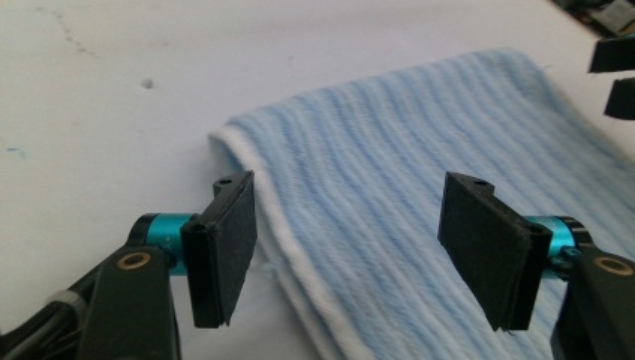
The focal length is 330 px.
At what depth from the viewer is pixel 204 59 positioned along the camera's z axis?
17.9 cm

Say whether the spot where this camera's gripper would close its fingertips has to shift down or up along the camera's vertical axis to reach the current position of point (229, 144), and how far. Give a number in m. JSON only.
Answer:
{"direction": "up", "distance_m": 0.023}

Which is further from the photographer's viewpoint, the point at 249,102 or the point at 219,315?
the point at 249,102

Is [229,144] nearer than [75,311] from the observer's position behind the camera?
No

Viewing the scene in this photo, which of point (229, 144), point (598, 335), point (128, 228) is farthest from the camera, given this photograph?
point (229, 144)

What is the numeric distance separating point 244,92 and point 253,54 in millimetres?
34

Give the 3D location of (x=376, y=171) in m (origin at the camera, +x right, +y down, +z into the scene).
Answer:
(0.031, -0.004, 0.171)

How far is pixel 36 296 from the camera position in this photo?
99 millimetres

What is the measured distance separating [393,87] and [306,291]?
0.439ft

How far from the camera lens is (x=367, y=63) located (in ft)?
0.737

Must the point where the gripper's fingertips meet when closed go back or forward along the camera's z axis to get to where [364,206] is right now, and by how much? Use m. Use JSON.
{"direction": "forward", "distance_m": 0.042}

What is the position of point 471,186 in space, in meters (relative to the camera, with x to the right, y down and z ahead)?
(0.042, 0.002, 0.089)

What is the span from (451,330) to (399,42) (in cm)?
20.8

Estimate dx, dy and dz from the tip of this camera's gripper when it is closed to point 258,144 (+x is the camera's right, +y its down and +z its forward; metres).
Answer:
(-0.037, -0.024, 0.037)

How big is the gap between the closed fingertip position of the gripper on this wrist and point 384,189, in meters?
0.057

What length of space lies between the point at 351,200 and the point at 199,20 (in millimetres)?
144

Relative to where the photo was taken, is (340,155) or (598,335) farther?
(340,155)

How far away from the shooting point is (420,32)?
0.905ft

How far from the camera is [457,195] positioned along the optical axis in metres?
0.091

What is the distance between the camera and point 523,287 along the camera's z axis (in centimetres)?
6.6

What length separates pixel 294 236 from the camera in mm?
136

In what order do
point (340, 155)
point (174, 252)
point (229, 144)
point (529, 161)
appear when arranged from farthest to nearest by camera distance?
point (529, 161), point (340, 155), point (229, 144), point (174, 252)

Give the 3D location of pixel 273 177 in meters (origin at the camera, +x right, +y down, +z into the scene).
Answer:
(-0.020, -0.001, 0.147)

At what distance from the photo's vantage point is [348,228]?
14.6cm

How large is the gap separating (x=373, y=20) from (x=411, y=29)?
35 millimetres

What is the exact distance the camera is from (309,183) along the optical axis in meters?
0.153

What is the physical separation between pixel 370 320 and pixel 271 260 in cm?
4.5
